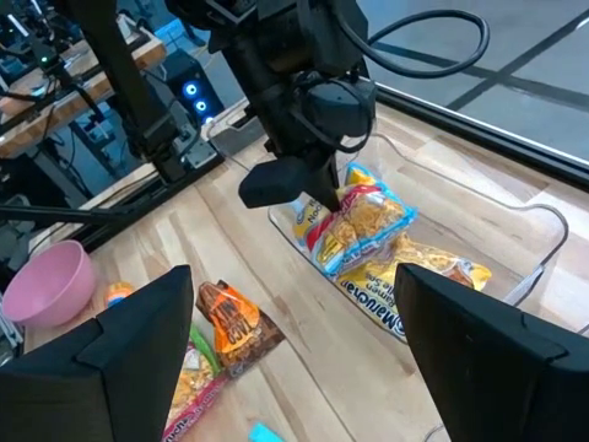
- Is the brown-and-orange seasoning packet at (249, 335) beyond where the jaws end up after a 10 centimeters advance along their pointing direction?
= yes
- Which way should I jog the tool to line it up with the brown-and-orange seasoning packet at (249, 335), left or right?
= left
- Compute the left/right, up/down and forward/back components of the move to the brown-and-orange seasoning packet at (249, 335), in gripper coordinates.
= left by 3.0 centimeters, then down by 24.2 centimeters, then forward by 30.2 centimeters
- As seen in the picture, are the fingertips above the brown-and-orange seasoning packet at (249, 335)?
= yes
